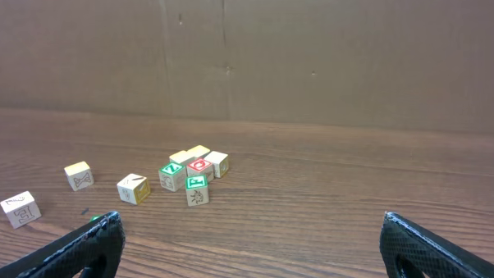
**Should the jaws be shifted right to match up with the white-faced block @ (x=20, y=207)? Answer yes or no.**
No.

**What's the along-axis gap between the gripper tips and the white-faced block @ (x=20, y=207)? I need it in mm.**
Approximately 194 mm.

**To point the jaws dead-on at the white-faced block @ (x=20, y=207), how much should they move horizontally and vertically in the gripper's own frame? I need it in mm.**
Left by 299 mm; down by 162 mm.

